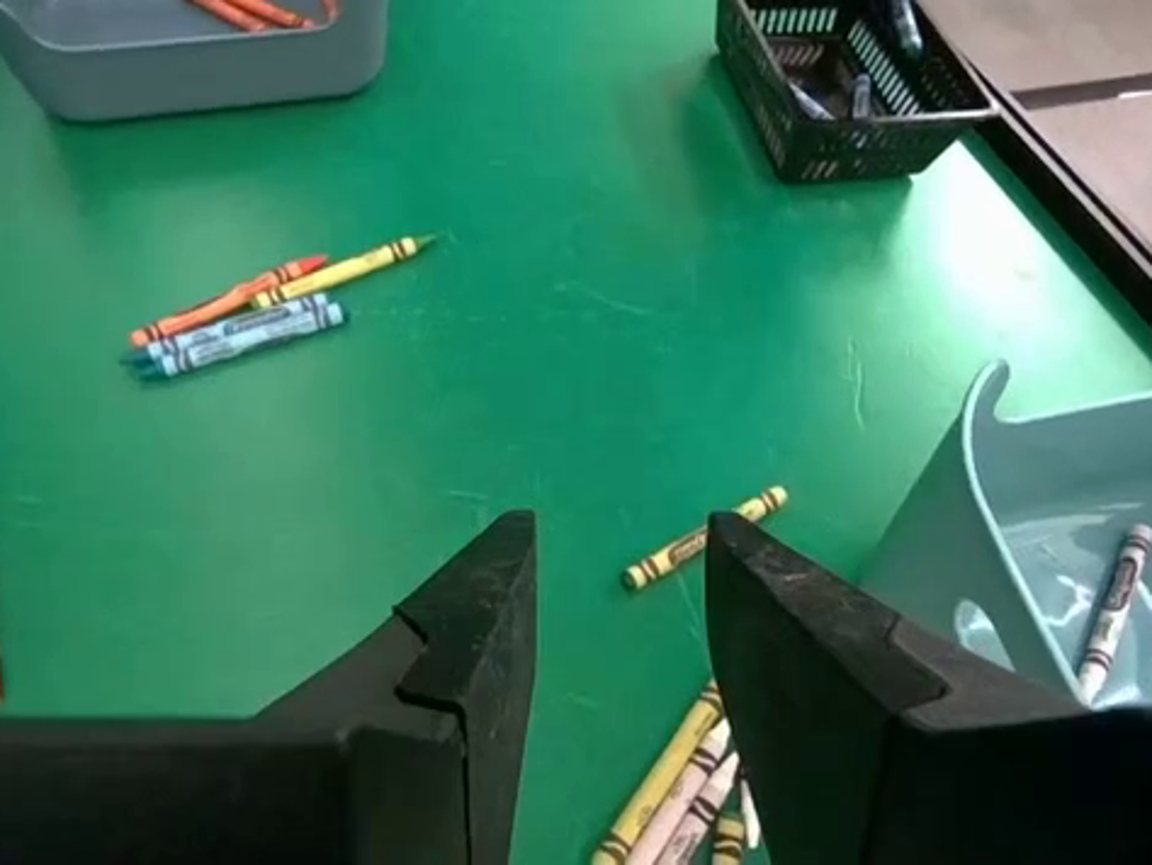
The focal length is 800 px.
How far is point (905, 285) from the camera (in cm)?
40.6
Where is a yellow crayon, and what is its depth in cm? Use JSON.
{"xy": [667, 560], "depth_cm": 30.9}
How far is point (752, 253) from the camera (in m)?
0.406
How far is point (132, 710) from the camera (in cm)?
26.6
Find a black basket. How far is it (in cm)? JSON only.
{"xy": [812, 37], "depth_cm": 50.1}
